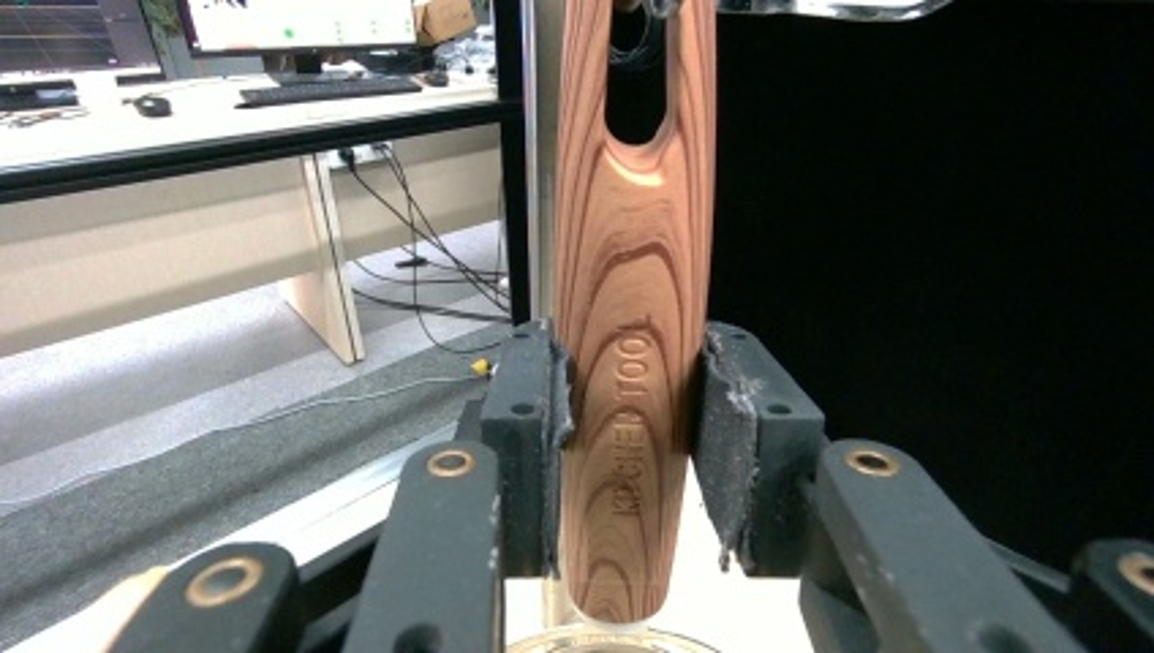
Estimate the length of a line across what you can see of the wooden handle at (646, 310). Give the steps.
Real size ≈ 2.4 cm
Edges: (555, 307), (702, 312)
Apparent size = √((702 − 555)² + (312 − 307)²) = 147 px
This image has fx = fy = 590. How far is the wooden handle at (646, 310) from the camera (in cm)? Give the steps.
Depth = focal length × real size ÷ apparent size = 590 × 2.4 ÷ 147 = 9.6 cm
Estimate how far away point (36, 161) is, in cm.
80.3
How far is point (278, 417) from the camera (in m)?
1.620
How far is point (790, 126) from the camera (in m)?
0.975
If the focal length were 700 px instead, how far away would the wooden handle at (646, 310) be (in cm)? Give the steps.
Depth = focal length × real size ÷ apparent size = 700 × 2.4 ÷ 147 = 11.4 cm
